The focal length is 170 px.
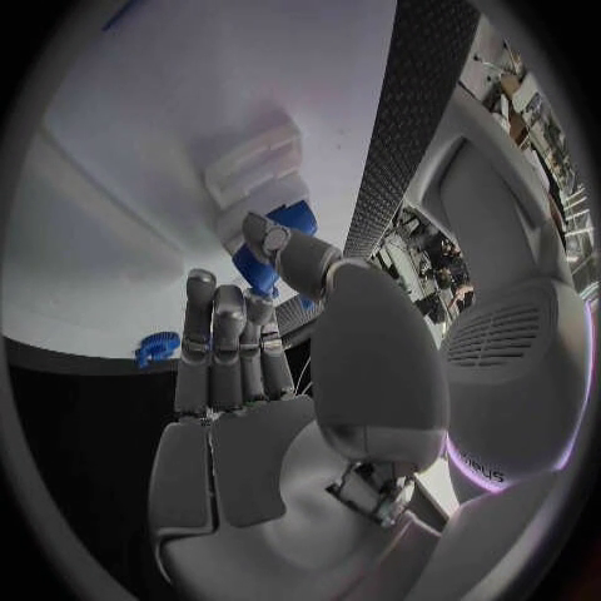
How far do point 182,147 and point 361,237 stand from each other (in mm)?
264

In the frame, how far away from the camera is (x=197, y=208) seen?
93 millimetres

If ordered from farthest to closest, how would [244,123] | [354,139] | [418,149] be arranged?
[418,149] > [354,139] > [244,123]

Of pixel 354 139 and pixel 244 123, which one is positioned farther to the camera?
pixel 354 139

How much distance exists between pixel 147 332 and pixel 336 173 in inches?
10.28

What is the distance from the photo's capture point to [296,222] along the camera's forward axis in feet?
0.351

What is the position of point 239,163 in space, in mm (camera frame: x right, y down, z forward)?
(-31, -61, 79)

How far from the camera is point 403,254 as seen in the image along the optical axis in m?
2.275

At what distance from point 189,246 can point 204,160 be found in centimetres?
5.9

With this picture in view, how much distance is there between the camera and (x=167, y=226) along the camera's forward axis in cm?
8.8

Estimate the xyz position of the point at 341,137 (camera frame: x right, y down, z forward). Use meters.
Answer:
(0.032, -0.092, 0.095)

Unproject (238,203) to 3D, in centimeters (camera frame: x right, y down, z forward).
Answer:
(-3.9, -5.3, 10.3)

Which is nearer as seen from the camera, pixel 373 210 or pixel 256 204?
pixel 256 204

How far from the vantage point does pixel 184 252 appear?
4.49 inches

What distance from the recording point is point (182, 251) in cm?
11.2

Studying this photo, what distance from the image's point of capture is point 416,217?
190.3 centimetres

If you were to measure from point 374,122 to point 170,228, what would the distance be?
0.538ft

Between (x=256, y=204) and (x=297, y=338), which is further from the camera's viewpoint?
(x=297, y=338)

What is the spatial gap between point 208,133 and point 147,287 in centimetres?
12.1

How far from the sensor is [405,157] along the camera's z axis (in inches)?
5.42

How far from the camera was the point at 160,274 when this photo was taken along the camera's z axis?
11.6cm

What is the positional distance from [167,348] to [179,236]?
172 millimetres

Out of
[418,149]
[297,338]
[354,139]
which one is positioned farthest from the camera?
[297,338]
